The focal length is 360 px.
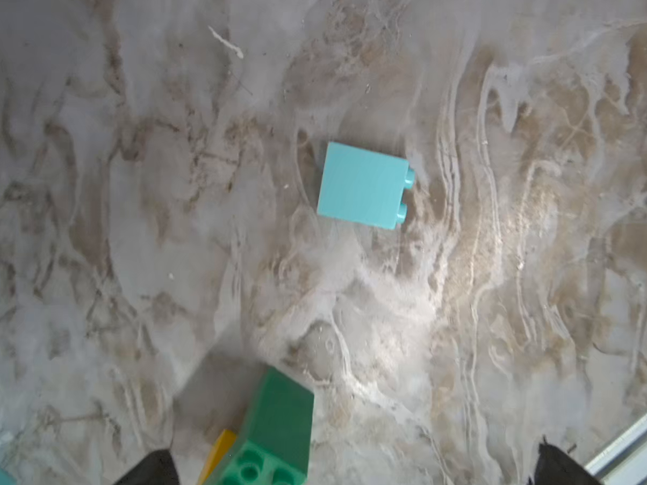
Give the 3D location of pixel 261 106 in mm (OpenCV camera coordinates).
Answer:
(-29, -60, 180)

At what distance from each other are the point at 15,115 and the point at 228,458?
179mm

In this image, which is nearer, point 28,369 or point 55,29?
point 55,29

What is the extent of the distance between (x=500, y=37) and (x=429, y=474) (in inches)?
9.32

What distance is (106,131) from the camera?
18.6cm

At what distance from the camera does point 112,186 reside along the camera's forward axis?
0.19 meters

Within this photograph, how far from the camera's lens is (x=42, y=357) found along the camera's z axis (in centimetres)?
21.2

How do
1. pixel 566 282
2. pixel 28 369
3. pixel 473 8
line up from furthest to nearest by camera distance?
pixel 28 369 > pixel 566 282 > pixel 473 8

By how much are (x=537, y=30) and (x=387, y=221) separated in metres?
0.11

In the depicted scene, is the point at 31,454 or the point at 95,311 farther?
the point at 31,454

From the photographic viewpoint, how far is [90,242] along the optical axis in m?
0.20

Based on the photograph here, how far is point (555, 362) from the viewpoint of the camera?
20.2 centimetres

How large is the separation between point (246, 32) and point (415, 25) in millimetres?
78

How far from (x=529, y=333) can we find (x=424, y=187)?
0.336 feet

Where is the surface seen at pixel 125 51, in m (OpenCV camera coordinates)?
(-0.089, -0.081, 0.178)

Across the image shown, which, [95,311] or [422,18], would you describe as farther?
[95,311]

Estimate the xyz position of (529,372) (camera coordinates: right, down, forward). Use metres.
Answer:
(0.124, 0.073, 0.203)

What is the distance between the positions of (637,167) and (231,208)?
8.37 inches

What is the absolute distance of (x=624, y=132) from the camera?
0.17m

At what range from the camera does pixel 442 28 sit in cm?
17.0

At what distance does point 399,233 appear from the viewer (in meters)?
0.19

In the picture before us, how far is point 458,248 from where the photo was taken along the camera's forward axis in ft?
0.62

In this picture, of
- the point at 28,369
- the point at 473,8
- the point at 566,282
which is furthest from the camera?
the point at 28,369
